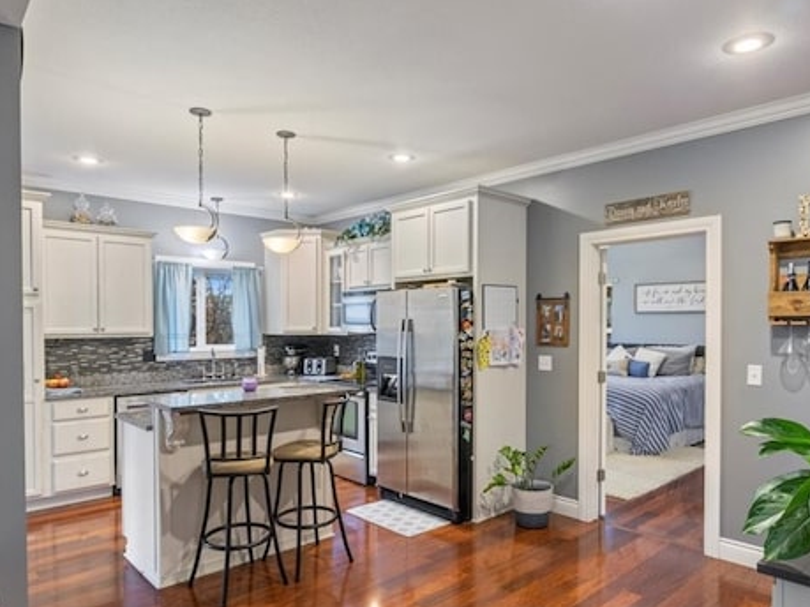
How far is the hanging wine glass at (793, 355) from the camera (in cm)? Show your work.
Opposite edges: (791, 327), (793, 392)
Actual size: about 36.6 cm
Apparent size = sqrt((793 - 791)^2 + (392 - 327)^2) = 65 px
Focal length: about 590 px
Distance = focal length * actual size / apparent size = 590 * 36.6 / 65 = 332.2 cm
